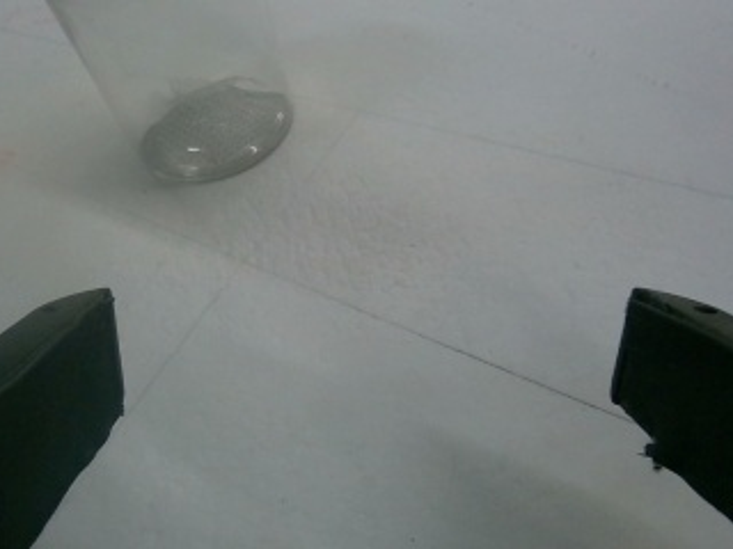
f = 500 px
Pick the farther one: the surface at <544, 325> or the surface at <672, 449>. The surface at <544, 325>
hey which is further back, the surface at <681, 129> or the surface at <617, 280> The surface at <681, 129>
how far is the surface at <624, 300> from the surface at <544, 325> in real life 2.7 cm
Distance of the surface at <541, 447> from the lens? 13.9 cm
